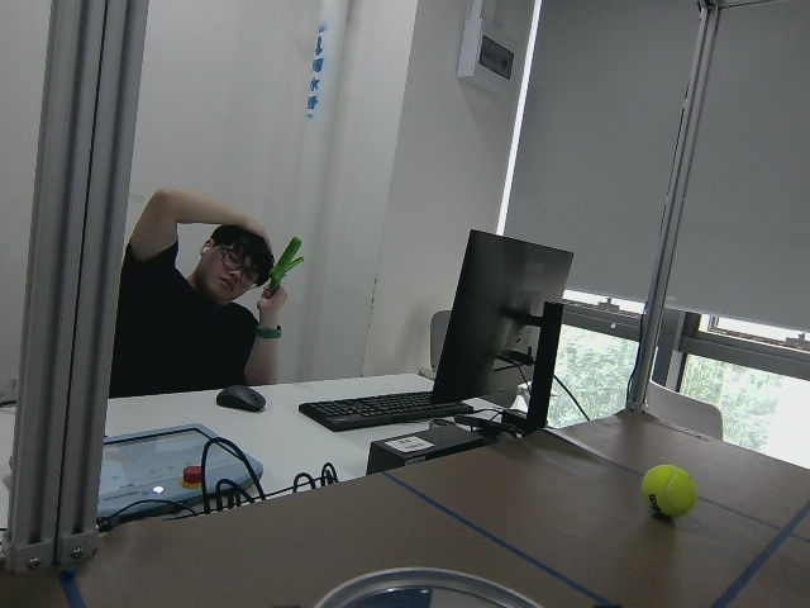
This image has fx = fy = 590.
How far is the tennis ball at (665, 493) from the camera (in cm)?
78.7
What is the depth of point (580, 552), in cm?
65.4
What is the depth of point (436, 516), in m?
0.69
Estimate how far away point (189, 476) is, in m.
0.82
